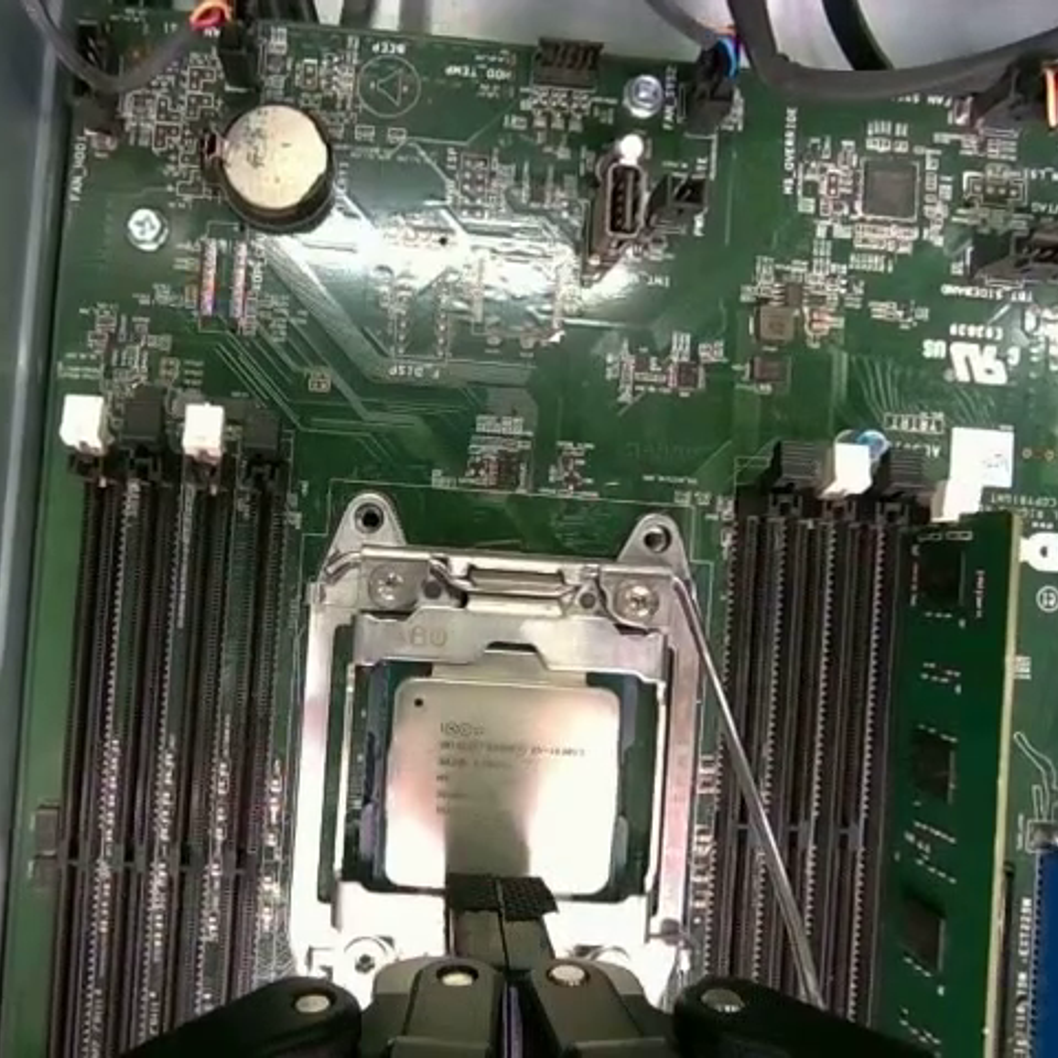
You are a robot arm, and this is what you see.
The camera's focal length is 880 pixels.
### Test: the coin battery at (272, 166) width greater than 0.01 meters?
Yep.

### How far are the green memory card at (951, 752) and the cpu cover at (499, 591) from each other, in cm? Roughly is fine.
Straight line: 8 centimeters.

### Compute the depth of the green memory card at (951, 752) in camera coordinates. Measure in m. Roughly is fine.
I'd say 0.15 meters.

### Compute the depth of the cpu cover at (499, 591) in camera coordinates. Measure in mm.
Its depth is about 163 millimeters.

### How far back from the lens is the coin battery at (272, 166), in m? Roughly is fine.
0.16 meters or so.

